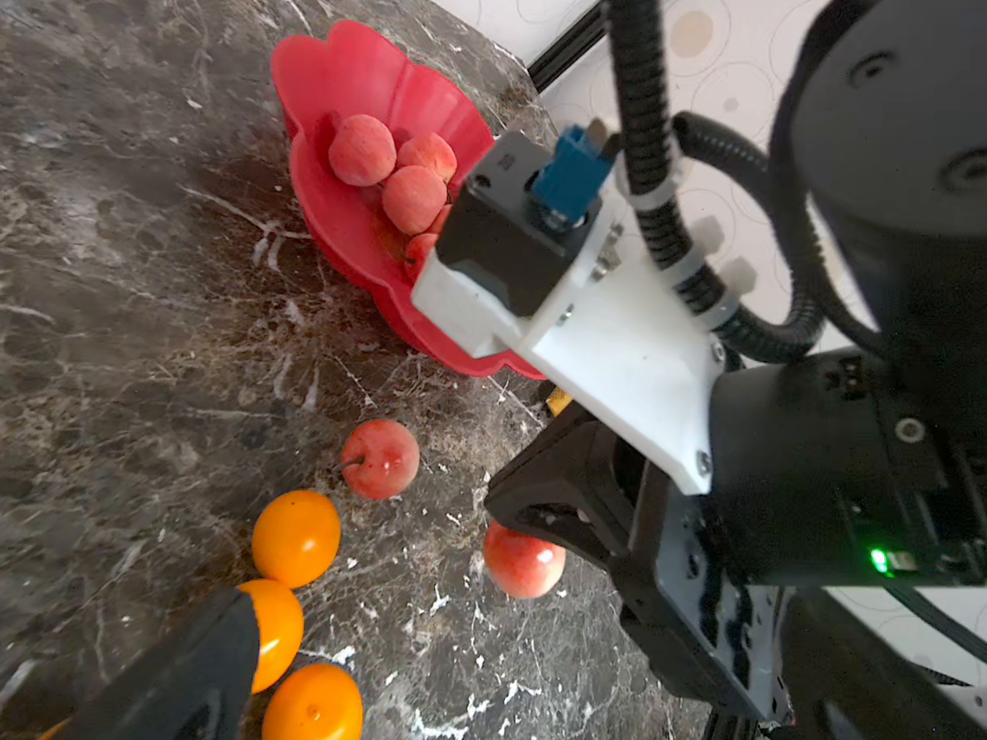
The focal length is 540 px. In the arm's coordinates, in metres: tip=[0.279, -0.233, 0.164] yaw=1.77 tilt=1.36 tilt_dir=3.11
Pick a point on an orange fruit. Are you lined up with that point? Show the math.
Orange fruit: pixel (295, 538)
Spot straight below the gripper: (148, 734)
Error right in the image ≈ 0.016 m
Error up in the image ≈ 0.056 m
Image right, in the arm's axes = (cos(yaw), sin(yaw)) = (cos(1.77), sin(1.77)) = (-0.198, 0.980)
Image up, in the arm's axes = (-sin(yaw), cos(yaw)) = (-0.980, -0.198)
Move = error right × image right + error up × image up = 0.016 × (-0.198, 0.980) + 0.056 × (-0.980, -0.198) = (-0.058, 0.005) m
Target = tip + move = (0.279, -0.233) + (-0.058, 0.005) = (0.221, -0.228) m
Length of the move = √((-0.058)² + 0.005²) = 0.058 m
Lined up (within 0.02 m)? 0.058 ≥ 0.02, so no
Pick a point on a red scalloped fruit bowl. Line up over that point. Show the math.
Red scalloped fruit bowl: pixel (339, 77)
Spot straight below the gripper: (148, 734)
Error right in the image ≈ -0.045 m, after correcting for the viewing angle (in raw pixels, the point is right of the landing spot)
Error up in the image ≈ 0.315 m
Image right, in the arm's axes = (cos(yaw), sin(yaw)) = (cos(1.77), sin(1.77)) = (-0.198, 0.980)
Image up, in the arm's axes = (-sin(yaw), cos(yaw)) = (-0.980, -0.198)
Move = error right × image right + error up × image up = -0.045 × (-0.198, 0.980) + 0.315 × (-0.980, -0.198) = (-0.300, -0.106) m
Target = tip + move = (0.279, -0.233) + (-0.300, -0.106) = (-0.021, -0.339) m
Length of the move = √((-0.300)² + (-0.106)²) = 0.318 m
Already lined up (within 0.02 m)? 0.318 ≥ 0.02, so no
